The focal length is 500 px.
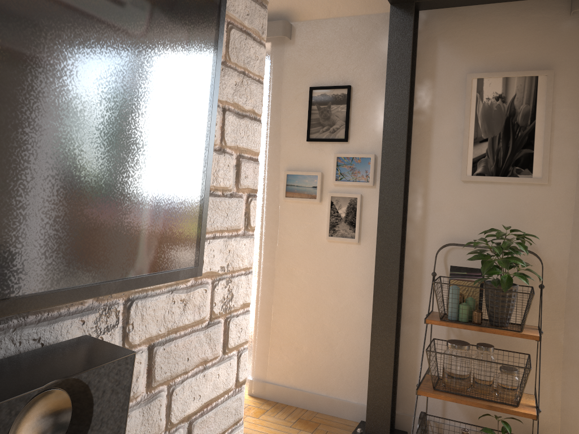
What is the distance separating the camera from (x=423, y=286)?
9.09ft

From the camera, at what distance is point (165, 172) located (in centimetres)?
59

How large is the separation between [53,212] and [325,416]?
2.83 m

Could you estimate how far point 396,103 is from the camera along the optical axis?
2688 mm

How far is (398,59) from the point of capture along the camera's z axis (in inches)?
106

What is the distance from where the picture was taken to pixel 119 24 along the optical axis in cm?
50

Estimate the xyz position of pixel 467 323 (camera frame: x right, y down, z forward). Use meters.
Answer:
(0.84, 0.60, 2.35)

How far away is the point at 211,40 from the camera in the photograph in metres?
0.65

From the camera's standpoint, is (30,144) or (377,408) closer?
(30,144)

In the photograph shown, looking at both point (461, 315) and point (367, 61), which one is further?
point (367, 61)

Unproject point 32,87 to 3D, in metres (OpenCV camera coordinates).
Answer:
(-0.22, -0.09, 0.42)

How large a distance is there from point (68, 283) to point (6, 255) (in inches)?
2.9

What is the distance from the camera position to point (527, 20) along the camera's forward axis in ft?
8.50

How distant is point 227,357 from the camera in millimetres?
881

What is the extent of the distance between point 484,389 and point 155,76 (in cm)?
225

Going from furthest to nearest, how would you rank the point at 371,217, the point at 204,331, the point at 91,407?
the point at 371,217
the point at 204,331
the point at 91,407

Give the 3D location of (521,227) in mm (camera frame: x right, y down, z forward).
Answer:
(1191, 163, 2577)

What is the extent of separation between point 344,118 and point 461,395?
1600mm

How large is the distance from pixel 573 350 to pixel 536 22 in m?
1.65

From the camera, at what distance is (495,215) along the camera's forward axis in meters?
2.63

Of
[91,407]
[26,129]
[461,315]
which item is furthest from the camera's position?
[461,315]

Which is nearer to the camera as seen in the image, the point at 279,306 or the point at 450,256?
the point at 450,256

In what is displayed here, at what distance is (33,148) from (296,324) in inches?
110
